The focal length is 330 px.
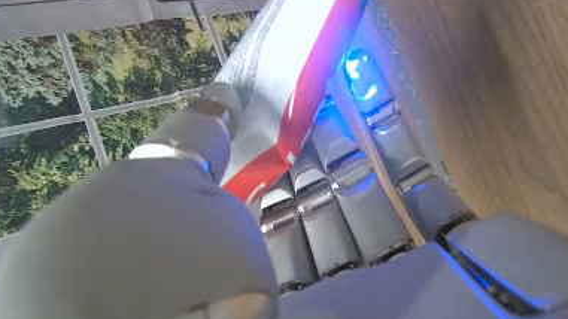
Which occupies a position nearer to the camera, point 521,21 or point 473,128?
point 521,21

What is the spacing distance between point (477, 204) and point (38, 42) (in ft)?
1.879

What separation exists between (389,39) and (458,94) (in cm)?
9.4

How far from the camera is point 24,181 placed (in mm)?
452

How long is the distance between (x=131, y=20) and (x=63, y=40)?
92 mm

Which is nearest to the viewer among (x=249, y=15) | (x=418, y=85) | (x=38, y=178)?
(x=418, y=85)

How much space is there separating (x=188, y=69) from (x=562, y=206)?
1.660 feet

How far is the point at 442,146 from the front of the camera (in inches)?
11.15

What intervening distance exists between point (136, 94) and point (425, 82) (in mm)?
405

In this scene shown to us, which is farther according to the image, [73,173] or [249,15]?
[249,15]

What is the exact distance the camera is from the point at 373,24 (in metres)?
0.339

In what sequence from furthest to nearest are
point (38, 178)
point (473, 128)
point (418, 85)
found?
point (38, 178) > point (418, 85) > point (473, 128)

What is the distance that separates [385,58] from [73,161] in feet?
1.323

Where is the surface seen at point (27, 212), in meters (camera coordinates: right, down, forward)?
(-0.297, 0.060, 0.441)

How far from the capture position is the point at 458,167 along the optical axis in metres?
0.271

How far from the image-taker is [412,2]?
283mm

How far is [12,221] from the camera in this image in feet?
1.428

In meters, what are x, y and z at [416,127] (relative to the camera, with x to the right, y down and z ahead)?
(0.129, -0.028, 0.309)

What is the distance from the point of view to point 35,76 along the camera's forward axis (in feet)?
1.626

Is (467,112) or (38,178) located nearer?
(467,112)

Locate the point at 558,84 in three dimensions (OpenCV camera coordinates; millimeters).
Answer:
(168, -43, 185)

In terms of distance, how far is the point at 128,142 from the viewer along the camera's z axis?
49.6cm

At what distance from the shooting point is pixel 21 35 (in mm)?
510
